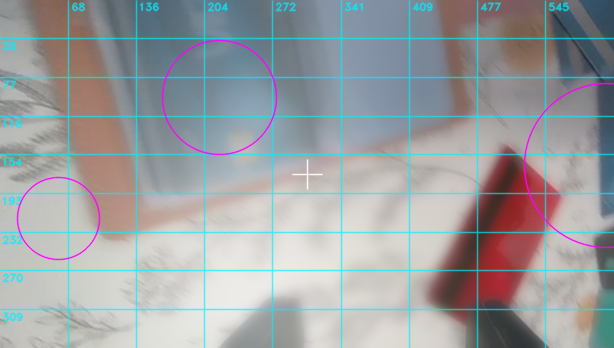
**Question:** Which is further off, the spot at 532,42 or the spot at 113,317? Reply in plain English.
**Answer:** The spot at 532,42.

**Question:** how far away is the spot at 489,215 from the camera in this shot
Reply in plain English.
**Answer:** Looks like 26.5 cm.

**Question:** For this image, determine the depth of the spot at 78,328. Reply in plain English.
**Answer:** Somewhere near 19.6 cm.

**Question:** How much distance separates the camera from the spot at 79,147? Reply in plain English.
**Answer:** That's 18.4 cm.

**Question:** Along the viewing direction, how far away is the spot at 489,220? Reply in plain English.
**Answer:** The camera is 26.6 cm from the spot at 489,220.

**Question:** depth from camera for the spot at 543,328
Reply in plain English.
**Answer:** Roughly 29.2 cm.

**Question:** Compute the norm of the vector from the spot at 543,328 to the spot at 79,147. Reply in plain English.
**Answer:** Straight line: 24.4 cm.

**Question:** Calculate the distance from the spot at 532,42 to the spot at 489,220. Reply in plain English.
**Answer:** ~9.2 cm

